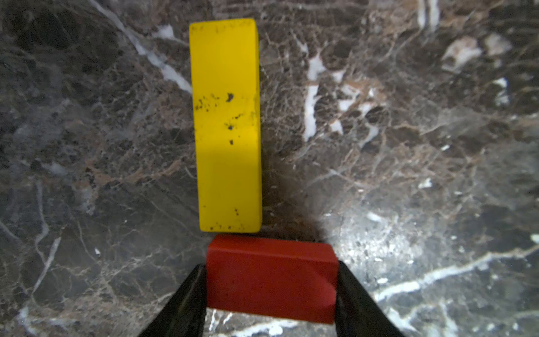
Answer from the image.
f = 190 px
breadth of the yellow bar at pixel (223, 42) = 30 millimetres
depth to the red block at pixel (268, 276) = 85 millimetres
